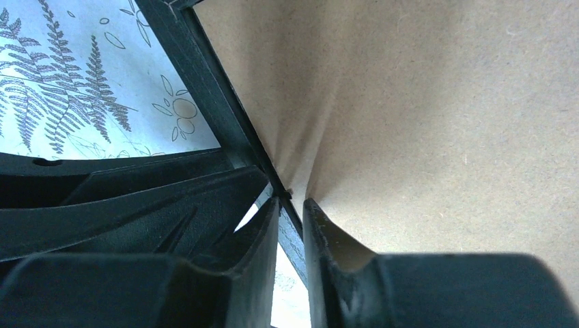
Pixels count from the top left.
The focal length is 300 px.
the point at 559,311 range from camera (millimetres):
29
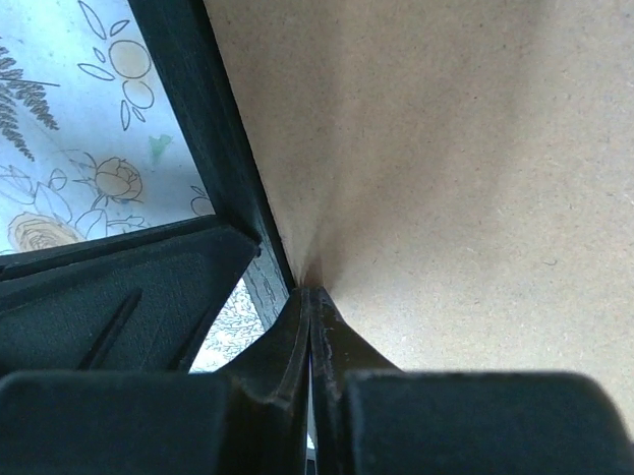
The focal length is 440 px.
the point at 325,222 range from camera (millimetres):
136
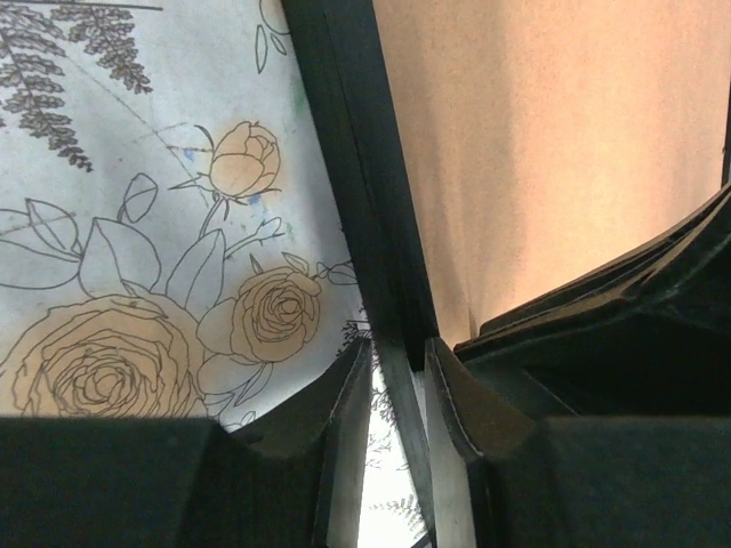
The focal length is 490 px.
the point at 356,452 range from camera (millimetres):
106
